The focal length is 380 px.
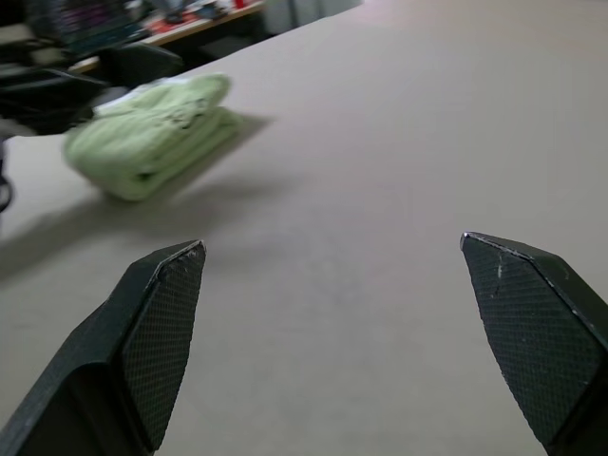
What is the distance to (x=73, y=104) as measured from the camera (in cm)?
25.4

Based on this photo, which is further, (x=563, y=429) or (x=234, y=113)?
(x=234, y=113)

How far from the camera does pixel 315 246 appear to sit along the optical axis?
246 mm

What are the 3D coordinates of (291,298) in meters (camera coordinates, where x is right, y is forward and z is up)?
(-0.006, 0.218, -0.042)

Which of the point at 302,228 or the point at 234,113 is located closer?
the point at 302,228

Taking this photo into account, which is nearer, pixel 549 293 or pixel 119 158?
pixel 549 293

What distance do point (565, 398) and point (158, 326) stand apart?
0.239ft

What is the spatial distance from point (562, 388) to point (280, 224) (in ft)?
0.712

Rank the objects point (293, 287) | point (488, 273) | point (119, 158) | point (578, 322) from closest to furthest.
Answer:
1. point (578, 322)
2. point (488, 273)
3. point (293, 287)
4. point (119, 158)

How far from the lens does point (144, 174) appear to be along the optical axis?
0.343m

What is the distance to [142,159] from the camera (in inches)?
13.03

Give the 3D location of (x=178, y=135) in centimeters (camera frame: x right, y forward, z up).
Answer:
(-11.9, 35.7, 8.8)

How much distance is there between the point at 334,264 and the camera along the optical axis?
231 millimetres

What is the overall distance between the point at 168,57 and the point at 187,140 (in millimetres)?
80

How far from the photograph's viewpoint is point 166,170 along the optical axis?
0.358m

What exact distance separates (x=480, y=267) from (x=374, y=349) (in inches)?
3.90

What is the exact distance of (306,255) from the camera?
24.2 centimetres

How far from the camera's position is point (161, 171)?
354 mm

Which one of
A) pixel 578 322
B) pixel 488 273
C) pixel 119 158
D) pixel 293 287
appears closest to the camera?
pixel 578 322

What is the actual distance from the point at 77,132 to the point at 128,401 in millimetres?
382

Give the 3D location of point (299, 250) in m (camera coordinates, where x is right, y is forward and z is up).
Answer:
(-0.001, 0.247, -0.015)

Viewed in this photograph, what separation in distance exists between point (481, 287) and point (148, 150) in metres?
0.315

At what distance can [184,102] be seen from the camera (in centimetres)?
38.7
